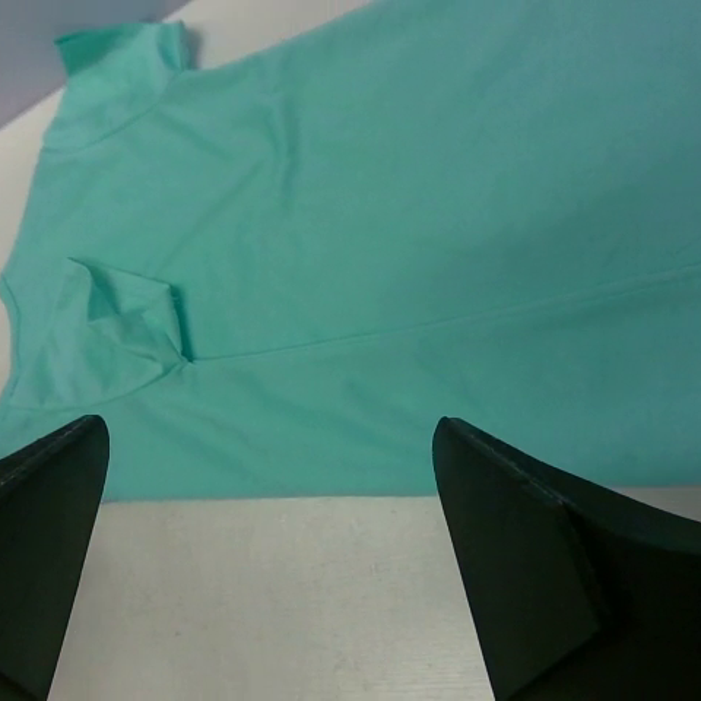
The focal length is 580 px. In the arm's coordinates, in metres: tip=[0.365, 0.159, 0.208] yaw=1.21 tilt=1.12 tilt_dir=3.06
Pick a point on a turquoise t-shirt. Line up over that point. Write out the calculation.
Turquoise t-shirt: pixel (421, 212)
Spot straight below the gripper: (447, 437)
Error right in the picture ≈ -0.010 m
Error up in the picture ≈ 0.140 m
Picture right, in the arm's axes = (cos(yaw), sin(yaw)) = (cos(1.21), sin(1.21)) = (0.353, 0.936)
Picture up, in the arm's axes = (-sin(yaw), cos(yaw)) = (-0.936, 0.353)
Move = error right × picture right + error up × picture up = -0.010 × (0.353, 0.936) + 0.140 × (-0.936, 0.353) = (-0.135, 0.040) m
Goal = tip + move = (0.365, 0.159) + (-0.135, 0.040) = (0.230, 0.199) m
Distance to move = √((-0.135)² + 0.040²) = 0.141 m
Already lined up (within 0.02 m)? 0.141 ≥ 0.02, so no
